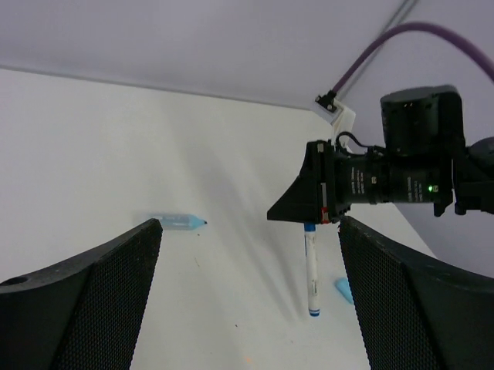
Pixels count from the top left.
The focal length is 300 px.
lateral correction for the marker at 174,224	Left
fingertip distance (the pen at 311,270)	29.2 centimetres
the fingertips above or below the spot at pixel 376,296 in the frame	Above
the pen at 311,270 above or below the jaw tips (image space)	Below
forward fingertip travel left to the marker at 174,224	15.0 centimetres
